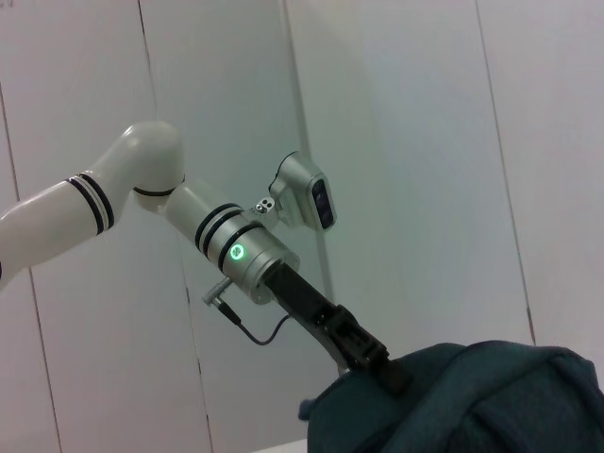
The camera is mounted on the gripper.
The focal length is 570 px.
<question>does point (143, 19) sit further than 0.9 m away from the lens
Reply YES or NO.</question>
<answer>YES</answer>
<question>Which is closer to where the photo was taken from, point (360, 151) or point (210, 98)?</question>
<answer>Point (360, 151)</answer>
<question>What distance separates point (157, 100) from the camera?</question>
<answer>About 1.37 m</answer>
<question>how far between point (360, 151) and point (340, 109)</question>
<answer>About 0.12 m</answer>
<question>Can you tell if point (340, 109) is closer to the camera than point (141, 408)? Reply YES or NO.</question>
<answer>YES</answer>
